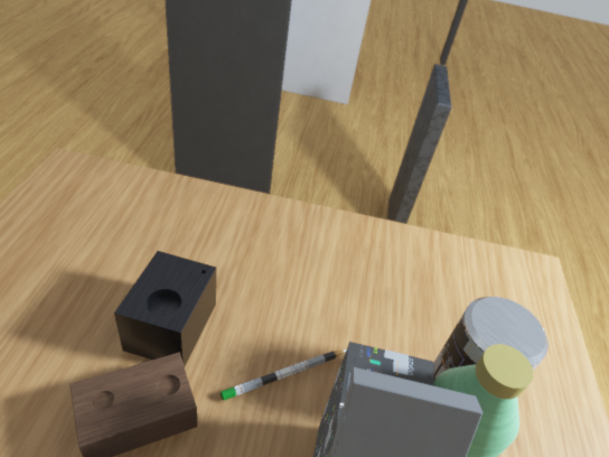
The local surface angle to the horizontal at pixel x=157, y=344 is 90 deg.
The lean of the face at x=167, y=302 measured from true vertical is 88 deg.
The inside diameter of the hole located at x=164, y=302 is 1.2 inches.
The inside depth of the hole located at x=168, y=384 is 0.2 inches.
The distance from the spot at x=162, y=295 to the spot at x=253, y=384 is 4.5 inches.
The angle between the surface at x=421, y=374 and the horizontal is 0 deg.
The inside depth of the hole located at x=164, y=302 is 0.4 inches.
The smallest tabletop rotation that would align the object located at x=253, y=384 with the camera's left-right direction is 27 deg.
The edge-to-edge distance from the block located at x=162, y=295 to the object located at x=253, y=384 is 1.7 inches.
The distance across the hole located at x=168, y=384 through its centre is 0.7 inches.
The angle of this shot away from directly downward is 48 deg.
